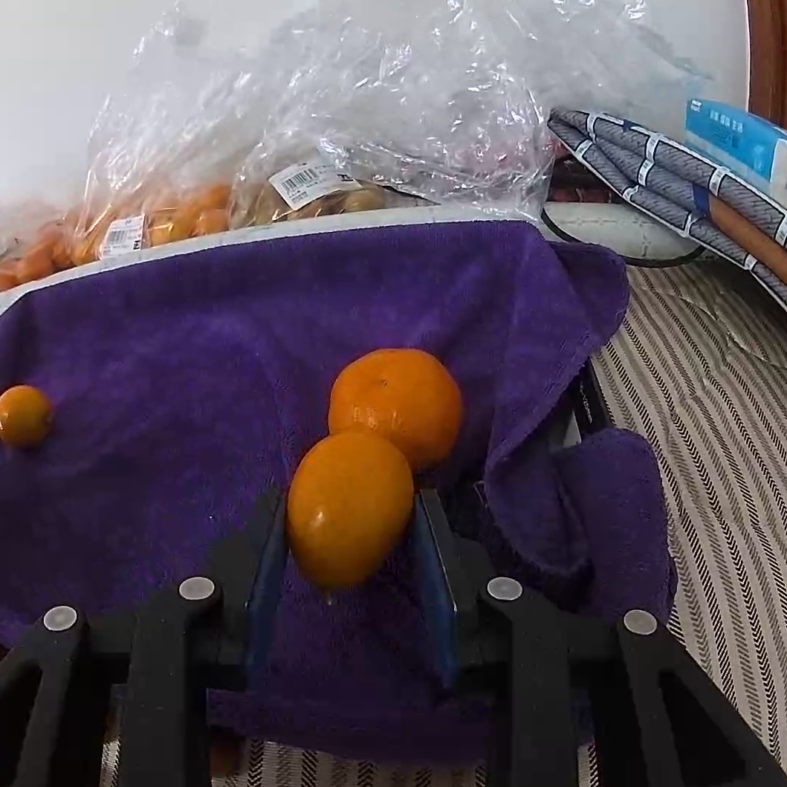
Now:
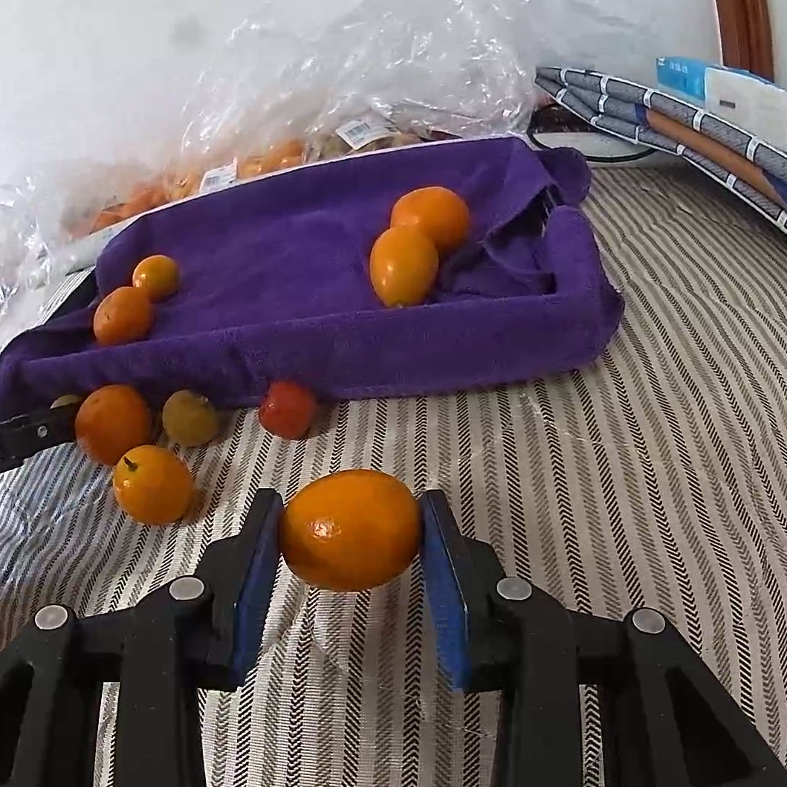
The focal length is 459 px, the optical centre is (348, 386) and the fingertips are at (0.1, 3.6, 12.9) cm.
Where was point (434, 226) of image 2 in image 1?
[404, 429]
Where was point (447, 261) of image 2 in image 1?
[427, 480]
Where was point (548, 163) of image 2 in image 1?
[571, 265]
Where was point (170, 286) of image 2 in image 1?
[37, 434]
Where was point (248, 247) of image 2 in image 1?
[145, 367]
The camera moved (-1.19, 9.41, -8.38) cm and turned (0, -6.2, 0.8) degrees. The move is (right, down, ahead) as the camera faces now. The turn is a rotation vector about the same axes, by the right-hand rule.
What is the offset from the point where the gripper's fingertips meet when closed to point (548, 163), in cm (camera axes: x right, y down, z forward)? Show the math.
Same point in image 1: (571, 265)
Lens distortion: too large to triangulate
Estimated depth ~ 26.0 cm
Right of the camera ~ 13.4 cm
Down from the camera ~ -15.0 cm
From the fingertips = (right, down, depth) - fingertips = (13.4, -15.0, 26.0) - (0.1, 3.6, 12.9) = (13.3, -18.6, 13.1) cm
Between the fingers? no
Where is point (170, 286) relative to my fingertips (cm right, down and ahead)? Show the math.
Same point in image 1: (37, 434)
Lens distortion: too large to triangulate
Estimated depth ~ 29.1 cm
Right of the camera ~ -12.1 cm
Down from the camera ~ -6.8 cm
From the fingertips = (right, down, depth) - fingertips = (-12.1, -6.8, 29.1) - (0.1, 3.6, 12.9) = (-12.2, -10.4, 16.2) cm
Between the fingers? no
